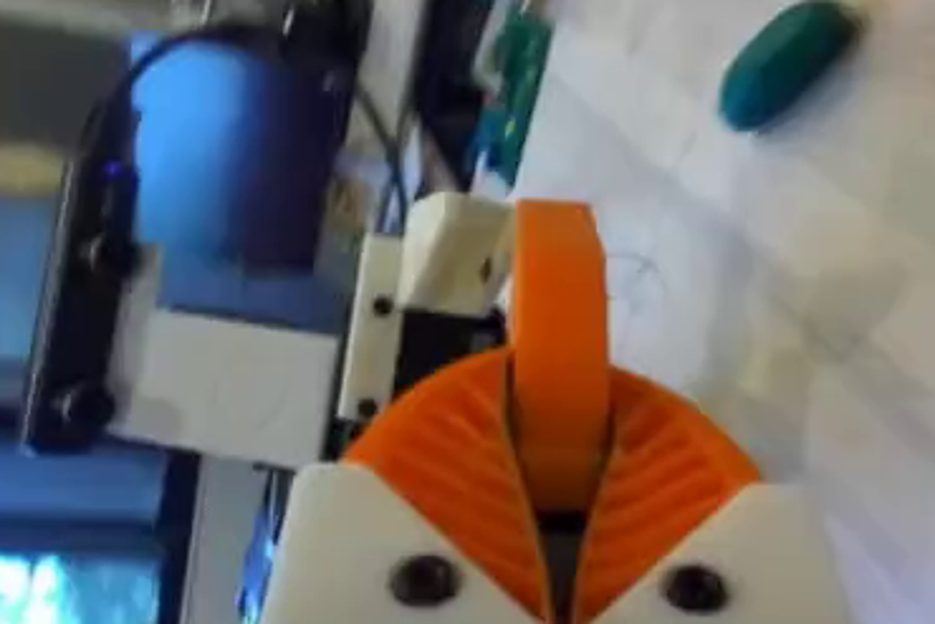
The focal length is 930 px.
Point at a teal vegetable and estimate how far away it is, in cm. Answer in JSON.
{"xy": [789, 61], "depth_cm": 41.7}
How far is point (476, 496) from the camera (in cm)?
16.2
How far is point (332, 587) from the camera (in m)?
0.14
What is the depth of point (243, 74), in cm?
161.2
